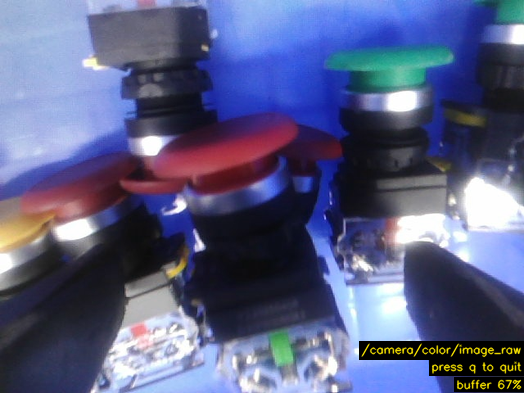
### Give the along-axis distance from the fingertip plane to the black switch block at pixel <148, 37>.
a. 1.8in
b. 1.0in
b

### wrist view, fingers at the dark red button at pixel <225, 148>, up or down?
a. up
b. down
a

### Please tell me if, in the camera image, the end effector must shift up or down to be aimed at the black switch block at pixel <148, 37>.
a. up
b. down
a

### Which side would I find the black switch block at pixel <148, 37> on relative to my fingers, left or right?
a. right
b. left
b

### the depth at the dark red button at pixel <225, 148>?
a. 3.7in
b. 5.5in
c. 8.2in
a

